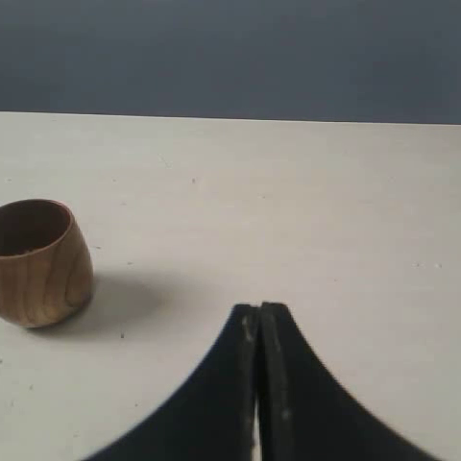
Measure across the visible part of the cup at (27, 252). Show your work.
Actual size: about 9.3 cm
Opposite edges: (9, 204), (55, 322)
Size in the image = sqrt((55 - 9)^2 + (322 - 204)^2) = 127 px
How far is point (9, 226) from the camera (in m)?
0.35
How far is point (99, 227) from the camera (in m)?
0.46
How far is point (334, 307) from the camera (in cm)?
38.2
